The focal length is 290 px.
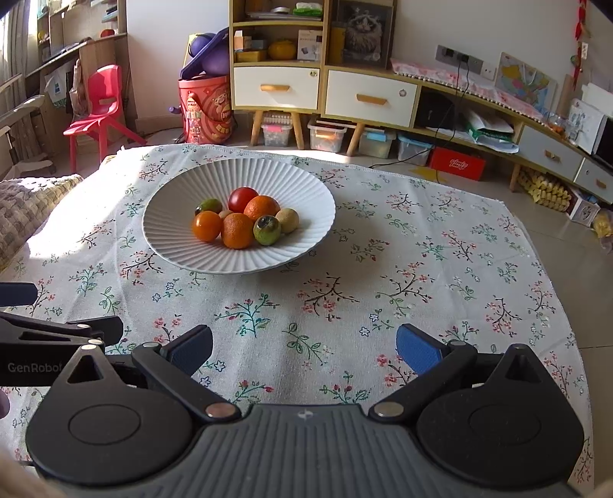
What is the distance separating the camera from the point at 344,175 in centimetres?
43.9

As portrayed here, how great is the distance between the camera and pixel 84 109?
106.3 centimetres

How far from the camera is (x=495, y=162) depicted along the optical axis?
3.833ft

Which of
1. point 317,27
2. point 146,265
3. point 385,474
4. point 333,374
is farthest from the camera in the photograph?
point 317,27

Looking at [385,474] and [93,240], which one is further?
[93,240]

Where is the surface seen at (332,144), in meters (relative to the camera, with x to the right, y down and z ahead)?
(0.125, -0.522, 1.216)

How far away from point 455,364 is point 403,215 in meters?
0.330

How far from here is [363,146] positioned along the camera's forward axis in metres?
1.208

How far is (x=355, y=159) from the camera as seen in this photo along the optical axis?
1211mm

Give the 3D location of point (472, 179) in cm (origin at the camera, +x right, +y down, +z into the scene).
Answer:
(82.1, -39.6, 118.5)

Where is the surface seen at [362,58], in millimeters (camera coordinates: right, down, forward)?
(269, -938, 1060)

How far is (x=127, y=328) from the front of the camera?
22.2cm

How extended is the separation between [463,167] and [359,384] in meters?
1.307

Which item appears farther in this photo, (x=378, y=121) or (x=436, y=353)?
(x=378, y=121)

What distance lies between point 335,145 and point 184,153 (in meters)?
0.909

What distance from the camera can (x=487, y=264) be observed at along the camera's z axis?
1.039 feet

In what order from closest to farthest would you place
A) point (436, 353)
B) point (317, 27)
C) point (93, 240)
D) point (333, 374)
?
1. point (436, 353)
2. point (333, 374)
3. point (93, 240)
4. point (317, 27)

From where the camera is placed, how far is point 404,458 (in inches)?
1.61

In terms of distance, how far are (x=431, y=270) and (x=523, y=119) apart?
1209 millimetres

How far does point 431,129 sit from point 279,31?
0.815 m

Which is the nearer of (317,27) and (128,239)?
(128,239)

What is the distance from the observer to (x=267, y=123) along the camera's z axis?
118.1cm

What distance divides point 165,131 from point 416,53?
4.664ft
